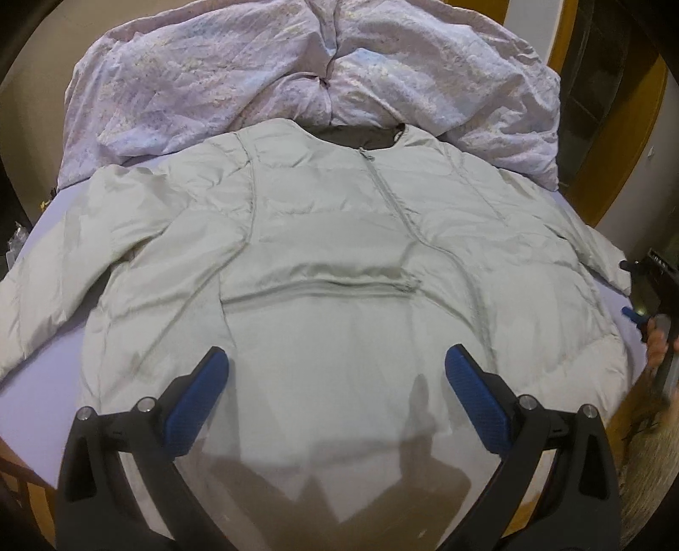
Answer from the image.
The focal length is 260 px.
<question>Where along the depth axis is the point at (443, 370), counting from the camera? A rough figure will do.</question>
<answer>13 centimeters</answer>
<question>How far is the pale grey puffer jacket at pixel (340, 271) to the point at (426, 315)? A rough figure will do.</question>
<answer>6 centimeters</answer>
